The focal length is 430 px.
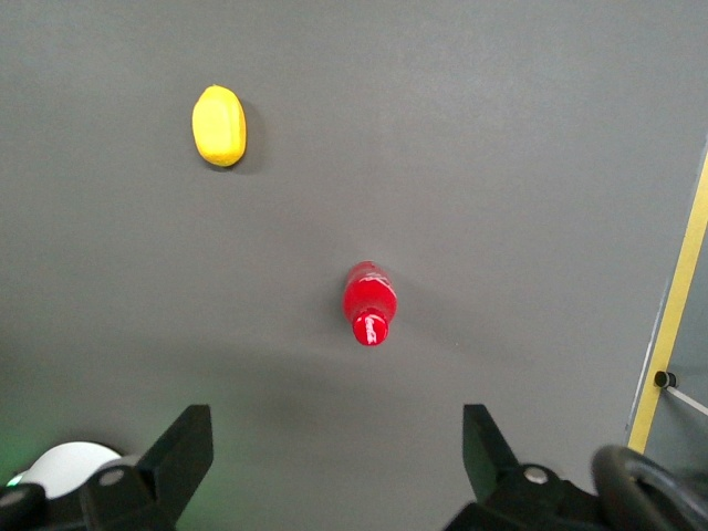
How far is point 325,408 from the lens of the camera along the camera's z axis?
532mm

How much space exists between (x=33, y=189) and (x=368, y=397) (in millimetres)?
464

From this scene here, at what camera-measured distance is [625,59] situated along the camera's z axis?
467 mm

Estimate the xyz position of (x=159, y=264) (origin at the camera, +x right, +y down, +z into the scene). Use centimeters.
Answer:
(-23.6, -0.1, 50.1)

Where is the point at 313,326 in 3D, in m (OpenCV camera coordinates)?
(-0.055, 0.074, 0.515)

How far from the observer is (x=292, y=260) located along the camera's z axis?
0.501 metres

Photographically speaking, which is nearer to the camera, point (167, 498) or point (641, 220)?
point (167, 498)

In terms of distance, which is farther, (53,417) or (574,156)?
(53,417)

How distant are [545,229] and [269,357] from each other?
0.364 metres

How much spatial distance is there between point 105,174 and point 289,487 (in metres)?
0.445

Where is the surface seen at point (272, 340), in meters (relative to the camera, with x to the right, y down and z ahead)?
(-0.105, 0.090, 0.517)

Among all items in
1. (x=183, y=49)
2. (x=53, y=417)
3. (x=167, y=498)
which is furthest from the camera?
(x=53, y=417)

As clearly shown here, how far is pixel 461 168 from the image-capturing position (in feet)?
1.591

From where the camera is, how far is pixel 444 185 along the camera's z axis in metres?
0.488

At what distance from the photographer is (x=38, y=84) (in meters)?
0.468

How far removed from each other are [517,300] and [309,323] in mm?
251

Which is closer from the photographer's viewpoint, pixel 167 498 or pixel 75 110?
pixel 167 498

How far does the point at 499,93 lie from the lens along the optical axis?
1.547 feet

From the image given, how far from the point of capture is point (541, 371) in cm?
52.6

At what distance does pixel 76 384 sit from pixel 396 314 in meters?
0.407

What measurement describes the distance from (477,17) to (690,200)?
1.068 ft

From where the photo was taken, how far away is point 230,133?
44.1 centimetres

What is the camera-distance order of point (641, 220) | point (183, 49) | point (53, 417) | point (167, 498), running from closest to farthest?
point (167, 498), point (183, 49), point (641, 220), point (53, 417)
